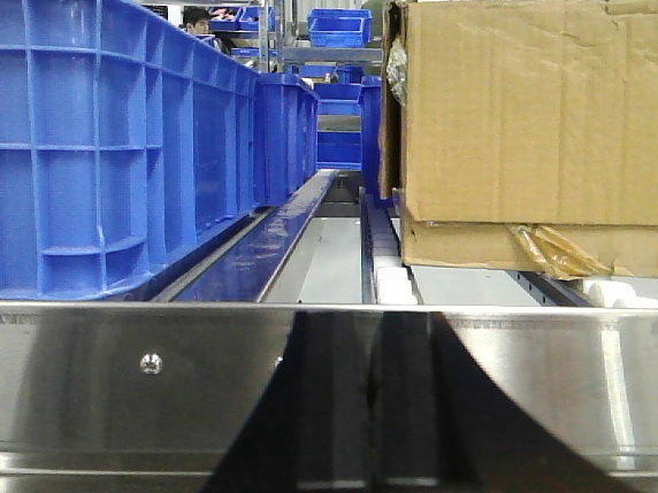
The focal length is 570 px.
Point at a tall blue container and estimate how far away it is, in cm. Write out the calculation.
Location: (115, 137)
Opposite edges: (128, 1), (128, 290)
Apparent span = 290 - 1 = 289 px
Physical span ≈ 15.8 cm
Depth = focal length · physical span / apparent span = 570 · 15.8 / 289 = 31.2 cm
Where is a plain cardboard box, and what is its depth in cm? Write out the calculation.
Location: (563, 114)
Opposite edges: (567, 0), (567, 276)
Apparent span = 276 - 0 = 276 px
Physical span ≈ 18.8 cm
Depth = focal length · physical span / apparent span = 570 · 18.8 / 276 = 38.8 cm
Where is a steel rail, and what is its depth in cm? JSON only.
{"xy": [139, 377], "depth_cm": 24.3}
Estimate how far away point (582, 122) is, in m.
0.39
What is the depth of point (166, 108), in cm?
37.4
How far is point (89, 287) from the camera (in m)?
0.30
